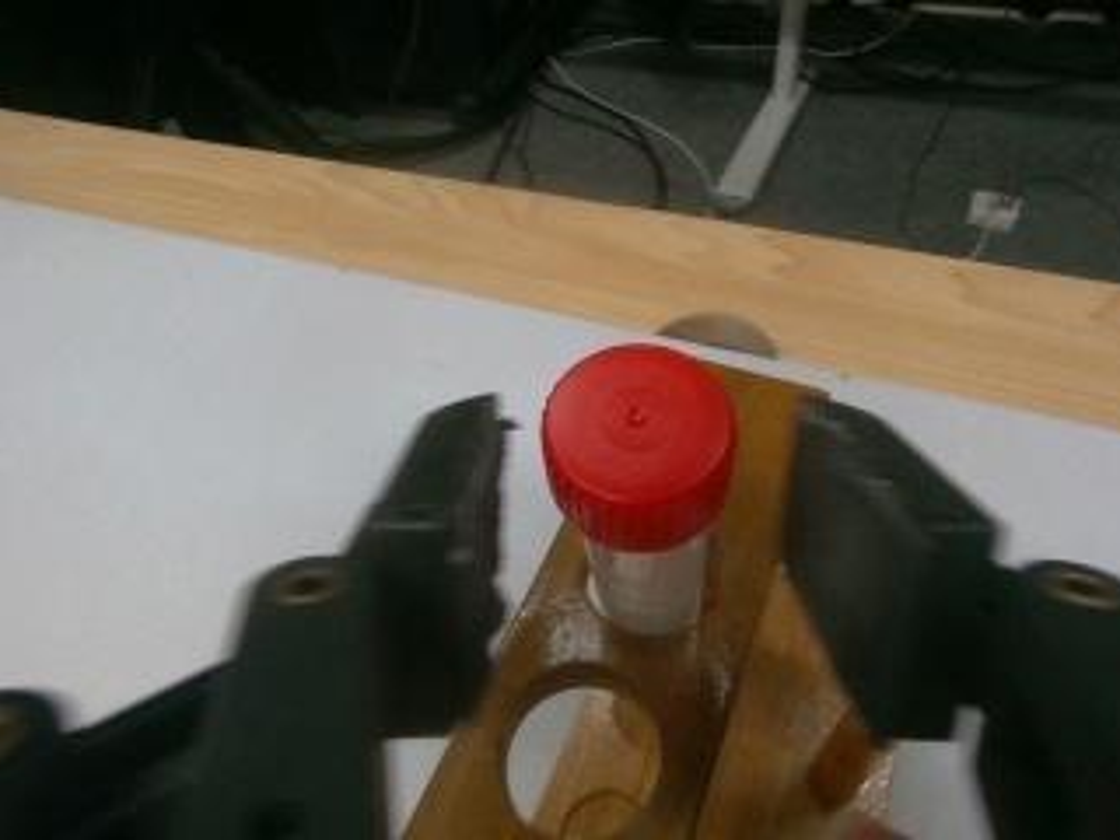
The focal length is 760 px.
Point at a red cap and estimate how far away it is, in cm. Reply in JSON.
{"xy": [638, 414], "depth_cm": 8.0}
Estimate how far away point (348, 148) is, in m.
1.48
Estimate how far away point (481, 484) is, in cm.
8.2
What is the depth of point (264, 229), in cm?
37.7
